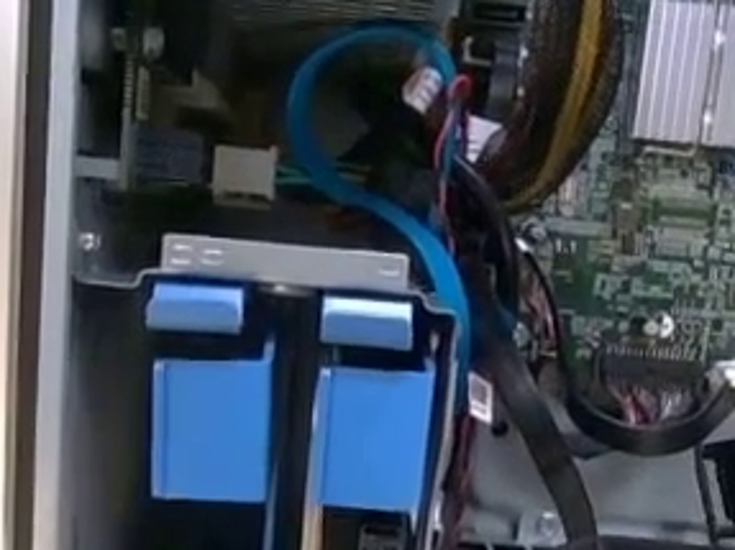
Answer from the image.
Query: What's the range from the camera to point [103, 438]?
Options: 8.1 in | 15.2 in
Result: 8.1 in
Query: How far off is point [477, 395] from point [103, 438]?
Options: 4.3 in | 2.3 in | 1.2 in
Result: 4.3 in
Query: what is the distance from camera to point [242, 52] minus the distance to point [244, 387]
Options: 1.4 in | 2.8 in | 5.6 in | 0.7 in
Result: 2.8 in
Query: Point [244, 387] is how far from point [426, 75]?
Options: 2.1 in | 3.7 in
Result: 3.7 in
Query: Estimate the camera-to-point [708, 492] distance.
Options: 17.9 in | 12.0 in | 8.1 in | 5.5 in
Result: 12.0 in
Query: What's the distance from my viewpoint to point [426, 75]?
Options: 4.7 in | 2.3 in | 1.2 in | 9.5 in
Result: 9.5 in
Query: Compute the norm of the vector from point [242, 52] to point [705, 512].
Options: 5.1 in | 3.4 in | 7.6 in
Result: 7.6 in
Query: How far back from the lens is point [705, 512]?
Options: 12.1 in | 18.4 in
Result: 12.1 in
